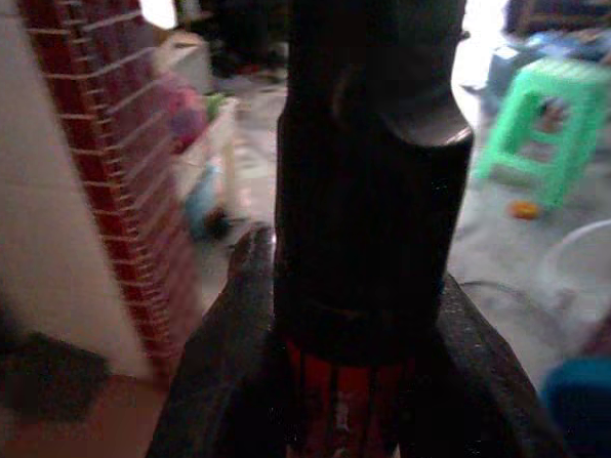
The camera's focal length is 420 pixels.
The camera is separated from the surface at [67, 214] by 0.64m.
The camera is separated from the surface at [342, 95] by 0.06m.
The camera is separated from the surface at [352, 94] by 0.06m.
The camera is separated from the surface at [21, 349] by 0.84m.
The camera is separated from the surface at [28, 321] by 0.83m.
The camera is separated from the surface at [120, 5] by 0.55m.
